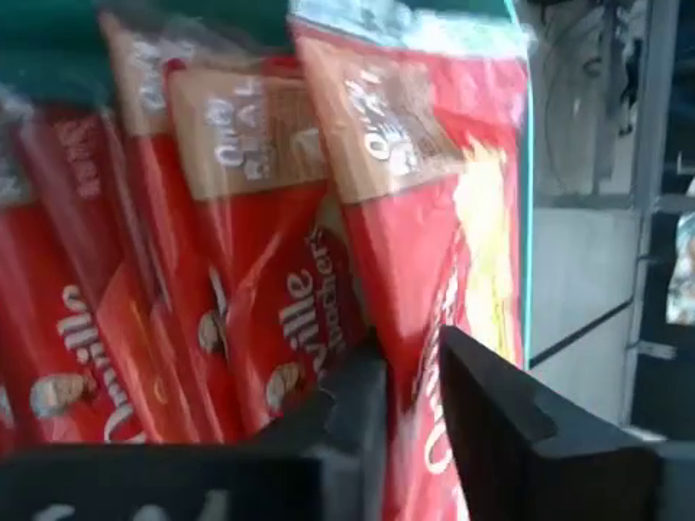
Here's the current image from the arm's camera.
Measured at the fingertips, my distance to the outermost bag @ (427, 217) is 0.03 m.
